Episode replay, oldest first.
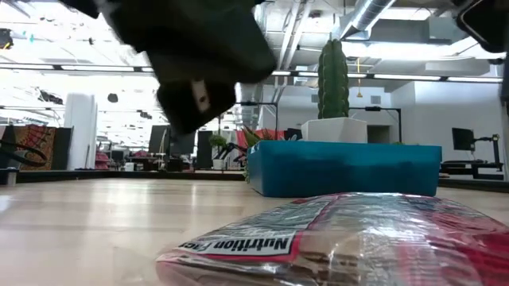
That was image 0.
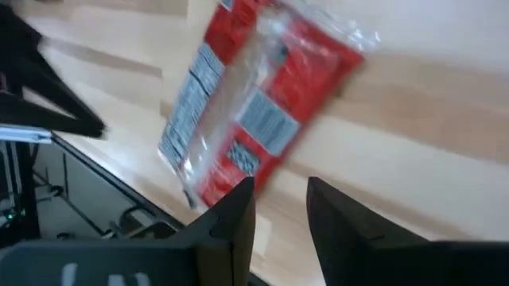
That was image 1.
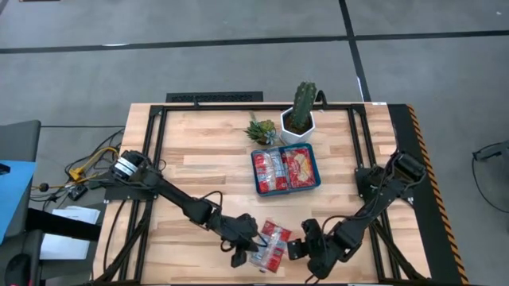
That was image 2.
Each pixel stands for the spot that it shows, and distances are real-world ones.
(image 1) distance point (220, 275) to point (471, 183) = 6.1 inches
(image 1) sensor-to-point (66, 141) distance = 15.5 inches
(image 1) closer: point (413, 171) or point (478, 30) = point (478, 30)
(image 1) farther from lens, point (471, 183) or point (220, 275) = point (471, 183)
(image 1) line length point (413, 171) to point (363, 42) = 3.3 inches
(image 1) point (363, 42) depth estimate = 6.1 inches
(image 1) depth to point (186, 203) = 10.5 inches
